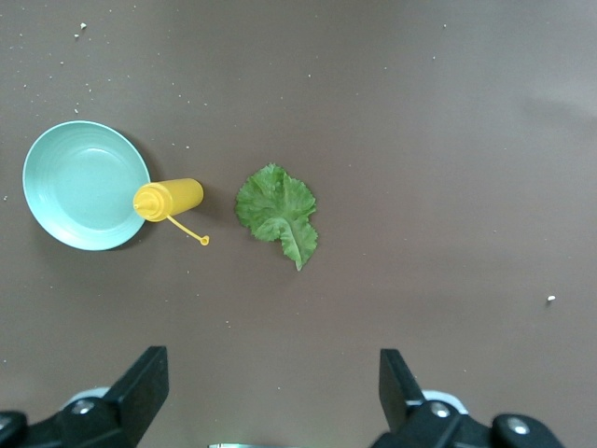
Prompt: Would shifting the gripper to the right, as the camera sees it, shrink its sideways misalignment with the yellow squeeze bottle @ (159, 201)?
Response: no

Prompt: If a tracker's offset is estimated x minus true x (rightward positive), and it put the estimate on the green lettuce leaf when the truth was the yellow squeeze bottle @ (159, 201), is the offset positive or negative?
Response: positive

